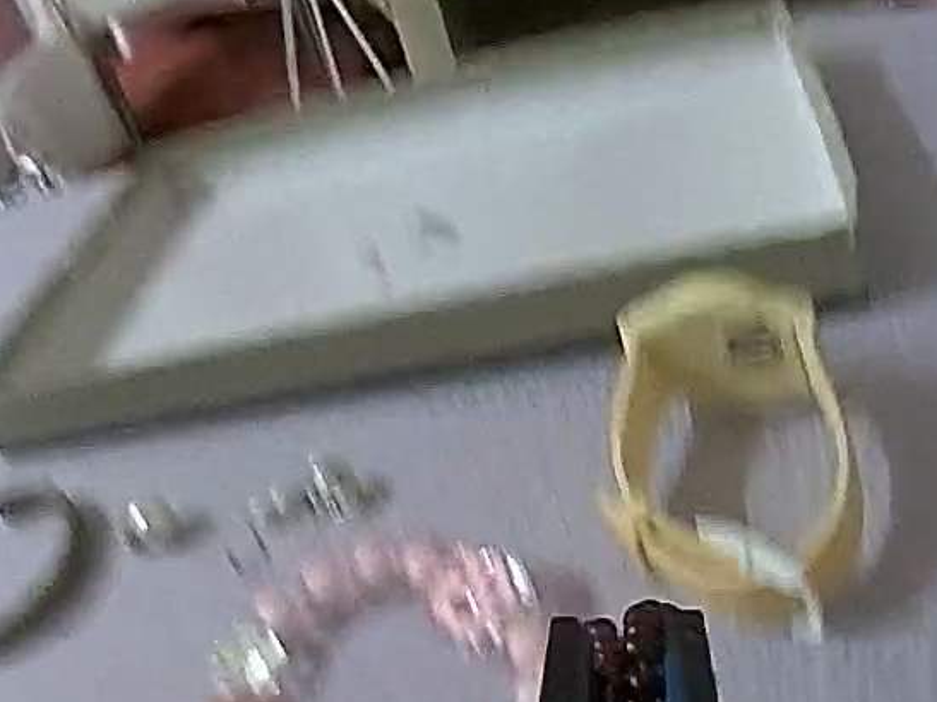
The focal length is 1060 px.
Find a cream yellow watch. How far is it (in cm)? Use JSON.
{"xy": [710, 341], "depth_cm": 23.9}
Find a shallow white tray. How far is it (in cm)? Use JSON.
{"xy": [480, 216], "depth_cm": 37.3}
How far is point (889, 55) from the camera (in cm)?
41.6
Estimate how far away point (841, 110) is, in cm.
38.4
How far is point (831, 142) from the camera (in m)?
0.33
